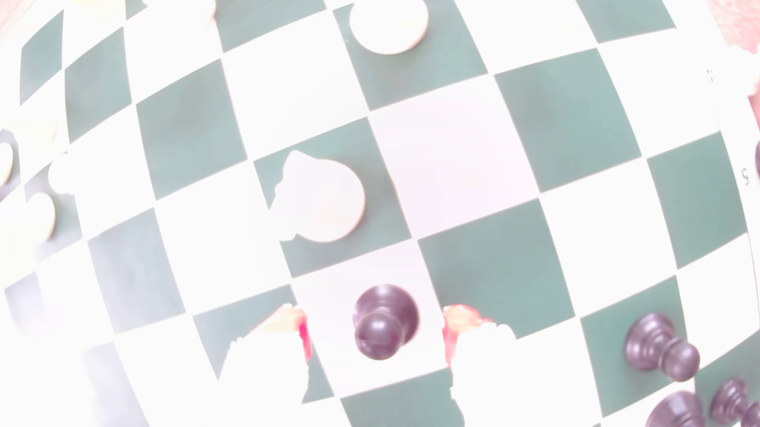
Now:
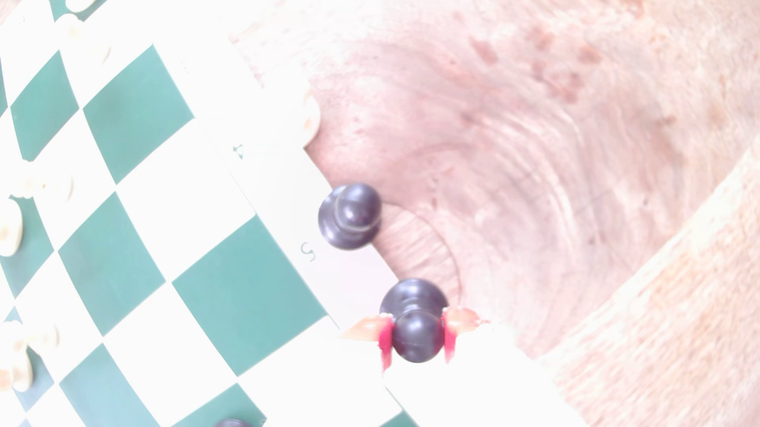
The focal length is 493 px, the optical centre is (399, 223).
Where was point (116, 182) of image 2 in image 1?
[601, 41]
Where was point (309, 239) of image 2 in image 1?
[747, 167]
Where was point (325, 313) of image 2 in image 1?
[746, 231]
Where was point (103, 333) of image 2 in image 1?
[542, 190]
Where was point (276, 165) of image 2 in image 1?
[733, 100]
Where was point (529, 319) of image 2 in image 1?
out of view
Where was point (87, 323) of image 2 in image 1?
[520, 170]
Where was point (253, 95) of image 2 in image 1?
[718, 38]
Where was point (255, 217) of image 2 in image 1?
[719, 133]
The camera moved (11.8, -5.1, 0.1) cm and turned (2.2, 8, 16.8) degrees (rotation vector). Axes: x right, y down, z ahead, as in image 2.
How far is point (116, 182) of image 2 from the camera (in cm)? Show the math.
In image 1: (601, 41)
Lens distortion: too large to triangulate
Depth by eye ≈ 13.5 cm
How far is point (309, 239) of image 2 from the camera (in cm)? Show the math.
In image 1: (747, 167)
Lens distortion: too large to triangulate
Depth by eye ≈ 14.0 cm
